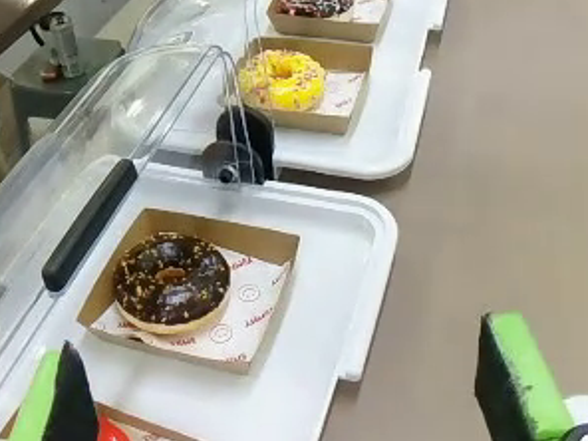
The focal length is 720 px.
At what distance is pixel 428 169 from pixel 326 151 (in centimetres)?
10.0

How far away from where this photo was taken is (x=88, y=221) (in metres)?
0.37

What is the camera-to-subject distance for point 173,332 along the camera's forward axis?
1.752ft

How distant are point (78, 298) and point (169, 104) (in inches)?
8.15

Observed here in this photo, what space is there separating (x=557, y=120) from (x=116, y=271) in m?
0.48

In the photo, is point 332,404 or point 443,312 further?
point 443,312

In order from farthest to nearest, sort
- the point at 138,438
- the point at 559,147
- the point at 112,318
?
the point at 559,147
the point at 112,318
the point at 138,438

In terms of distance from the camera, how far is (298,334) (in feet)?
1.81

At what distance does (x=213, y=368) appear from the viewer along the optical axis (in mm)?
527

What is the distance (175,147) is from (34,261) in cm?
33.6

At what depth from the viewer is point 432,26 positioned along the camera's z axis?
0.83 metres

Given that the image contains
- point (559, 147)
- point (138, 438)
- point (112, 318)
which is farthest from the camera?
point (559, 147)

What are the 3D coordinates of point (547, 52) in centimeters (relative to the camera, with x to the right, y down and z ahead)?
(31.0, -19.5, 82.2)

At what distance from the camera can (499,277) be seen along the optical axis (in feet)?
1.94

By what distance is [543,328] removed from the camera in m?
0.55

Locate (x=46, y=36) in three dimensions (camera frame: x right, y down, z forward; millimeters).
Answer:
(-579, -427, 1584)

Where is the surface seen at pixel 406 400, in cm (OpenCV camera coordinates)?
(8.3, 13.2, 51.4)

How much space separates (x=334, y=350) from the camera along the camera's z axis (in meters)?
0.54

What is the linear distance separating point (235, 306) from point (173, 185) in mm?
148

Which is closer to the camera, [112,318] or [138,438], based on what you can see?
[138,438]

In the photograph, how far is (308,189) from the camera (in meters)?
0.64

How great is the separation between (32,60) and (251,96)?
4.010ft
